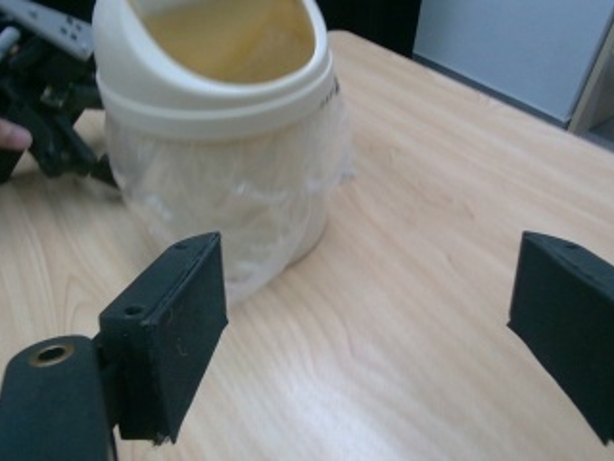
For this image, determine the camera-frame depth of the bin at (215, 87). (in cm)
about 20.1 cm
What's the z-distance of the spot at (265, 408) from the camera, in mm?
about 235 mm
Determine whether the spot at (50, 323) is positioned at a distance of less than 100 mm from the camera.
no
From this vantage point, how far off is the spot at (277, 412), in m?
about 0.233 m
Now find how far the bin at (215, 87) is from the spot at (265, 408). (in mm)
about 173 mm
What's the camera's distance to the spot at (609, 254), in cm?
about 30.4 cm
